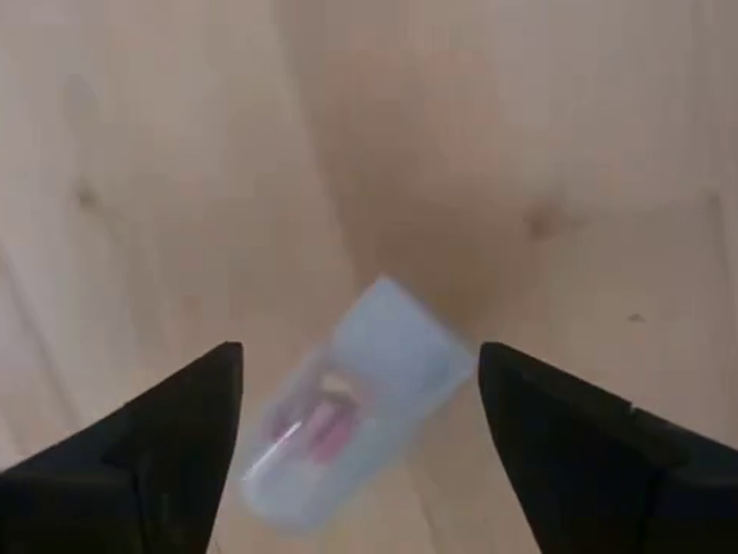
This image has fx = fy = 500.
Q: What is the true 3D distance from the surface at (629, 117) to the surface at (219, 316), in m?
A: 0.116 m.
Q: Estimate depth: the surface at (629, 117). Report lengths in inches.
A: 4.9 in.
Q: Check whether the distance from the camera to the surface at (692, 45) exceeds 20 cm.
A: No.
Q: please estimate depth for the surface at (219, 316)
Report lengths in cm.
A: 13.8 cm.
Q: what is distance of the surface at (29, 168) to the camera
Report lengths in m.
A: 0.128 m.
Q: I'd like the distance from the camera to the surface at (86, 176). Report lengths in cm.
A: 12.8 cm.
